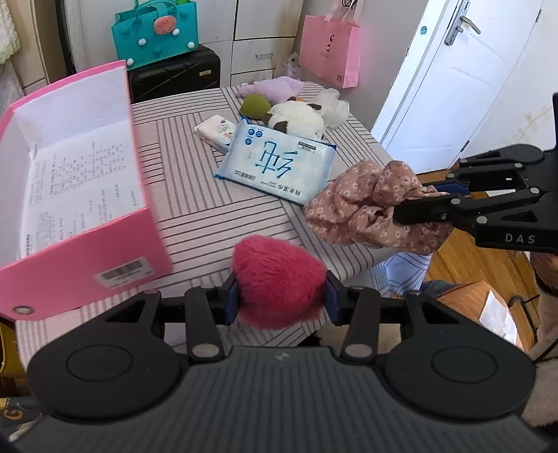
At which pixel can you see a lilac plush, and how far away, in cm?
(272, 87), 41.0 cm

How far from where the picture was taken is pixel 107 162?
11.55 inches

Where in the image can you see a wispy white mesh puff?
(333,105)

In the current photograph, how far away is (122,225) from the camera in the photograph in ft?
0.478

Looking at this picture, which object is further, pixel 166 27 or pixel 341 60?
pixel 341 60

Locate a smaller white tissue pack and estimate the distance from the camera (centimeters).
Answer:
(215, 132), 33.5 centimeters

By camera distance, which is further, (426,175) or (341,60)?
(426,175)

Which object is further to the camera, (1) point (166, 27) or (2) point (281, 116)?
(1) point (166, 27)

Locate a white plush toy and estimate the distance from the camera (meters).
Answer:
(295, 119), 0.312 meters

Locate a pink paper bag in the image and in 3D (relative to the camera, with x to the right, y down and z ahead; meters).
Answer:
[330,51], at (0.195, -0.647, 0.875)

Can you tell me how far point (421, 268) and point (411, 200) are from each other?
0.299 metres

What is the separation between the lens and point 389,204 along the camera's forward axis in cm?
18.5

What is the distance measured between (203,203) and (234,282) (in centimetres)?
18.3

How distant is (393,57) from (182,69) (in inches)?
28.93

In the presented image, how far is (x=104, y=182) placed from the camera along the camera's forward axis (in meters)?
0.276

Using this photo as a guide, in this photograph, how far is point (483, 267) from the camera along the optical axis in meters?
1.144

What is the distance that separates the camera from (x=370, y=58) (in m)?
0.797

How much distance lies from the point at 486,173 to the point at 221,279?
0.256m

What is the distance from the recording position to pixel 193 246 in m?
0.260

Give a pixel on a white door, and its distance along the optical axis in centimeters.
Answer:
(449, 87), 85.5 centimeters

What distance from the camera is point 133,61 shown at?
0.667 m

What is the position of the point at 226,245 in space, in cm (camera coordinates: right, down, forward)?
(-5.7, 3.2, 26.8)

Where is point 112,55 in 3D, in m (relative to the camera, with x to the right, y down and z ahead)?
(-0.656, -0.620, 0.714)
